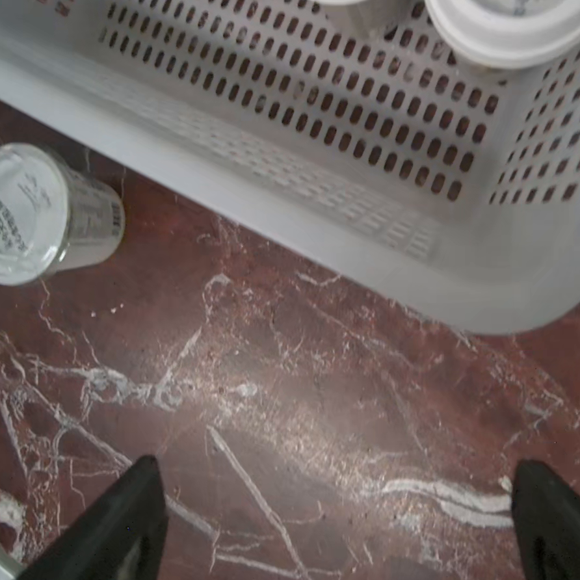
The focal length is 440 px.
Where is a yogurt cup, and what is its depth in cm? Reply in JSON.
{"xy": [35, 217], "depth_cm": 23.6}
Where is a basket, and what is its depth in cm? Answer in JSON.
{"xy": [460, 190], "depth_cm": 23.8}
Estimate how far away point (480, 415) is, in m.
0.235
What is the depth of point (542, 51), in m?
0.167
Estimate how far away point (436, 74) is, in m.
0.244
